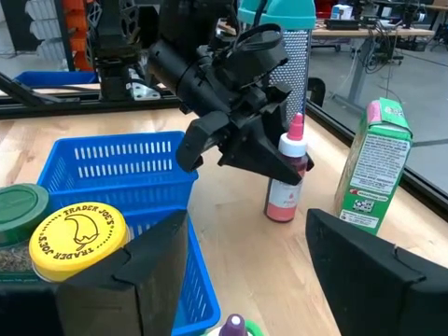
Question: In the wrist camera image, does the yellow-lidded jar at (81, 237) need to be moved right or left to be at the green-lidded jar at (6, 217)?
Answer: Left.

Question: Does forward motion of 1.9 centimeters put the gripper's fingertips on the far side of the point level with the yellow-lidded jar at (81, 237)?
Answer: Nope.

Question: In the photo, which way is toward the yellow-lidded jar at (81, 237) for the gripper, vertically speaking?
Answer: Down.

